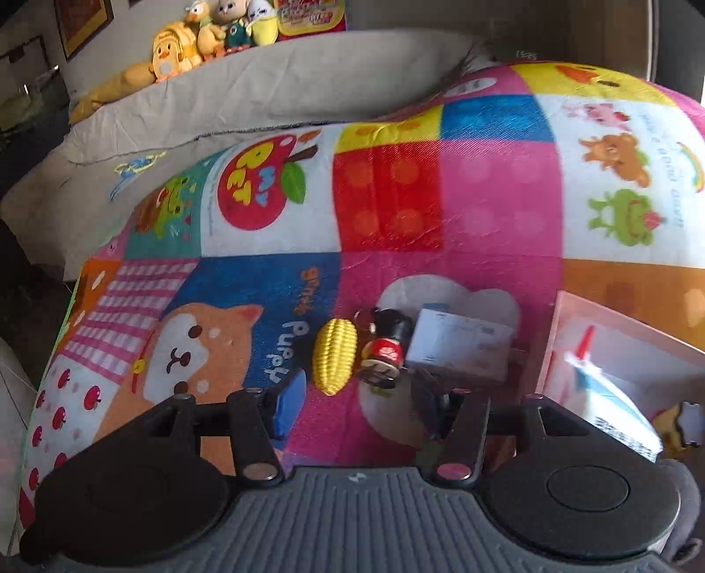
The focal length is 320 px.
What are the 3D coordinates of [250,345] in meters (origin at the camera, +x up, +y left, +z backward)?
(-0.045, 0.097, -0.287)

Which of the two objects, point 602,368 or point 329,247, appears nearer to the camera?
point 602,368

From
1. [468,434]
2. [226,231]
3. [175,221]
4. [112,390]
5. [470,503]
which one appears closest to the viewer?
[470,503]

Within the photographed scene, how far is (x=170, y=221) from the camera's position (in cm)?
41.3

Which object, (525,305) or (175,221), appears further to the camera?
(175,221)

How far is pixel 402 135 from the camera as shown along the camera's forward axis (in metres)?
0.265

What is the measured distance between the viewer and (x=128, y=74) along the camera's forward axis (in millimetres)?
920

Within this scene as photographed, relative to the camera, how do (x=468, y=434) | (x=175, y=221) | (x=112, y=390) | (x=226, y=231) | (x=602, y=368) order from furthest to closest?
1. (x=175, y=221)
2. (x=226, y=231)
3. (x=112, y=390)
4. (x=602, y=368)
5. (x=468, y=434)

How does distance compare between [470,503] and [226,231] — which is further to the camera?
[226,231]

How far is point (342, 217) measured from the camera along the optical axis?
0.299m

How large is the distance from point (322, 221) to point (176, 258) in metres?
0.236

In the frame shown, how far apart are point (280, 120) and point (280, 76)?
0.145 metres

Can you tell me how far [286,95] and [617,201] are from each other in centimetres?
91.6

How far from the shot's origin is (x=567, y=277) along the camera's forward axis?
227 millimetres

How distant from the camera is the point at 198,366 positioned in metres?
0.278

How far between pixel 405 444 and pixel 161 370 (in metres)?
0.238

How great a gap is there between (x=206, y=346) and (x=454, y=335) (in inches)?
8.87

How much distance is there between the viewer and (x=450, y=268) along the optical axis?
10.69 inches

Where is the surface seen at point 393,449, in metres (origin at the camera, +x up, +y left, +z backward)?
(-0.107, -0.025, -0.211)

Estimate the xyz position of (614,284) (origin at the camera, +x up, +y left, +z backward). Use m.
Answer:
(0.010, -0.211, -0.209)

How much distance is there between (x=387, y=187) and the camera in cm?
27.1

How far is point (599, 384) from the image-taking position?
0.492 ft

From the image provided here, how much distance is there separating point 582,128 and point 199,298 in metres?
0.422
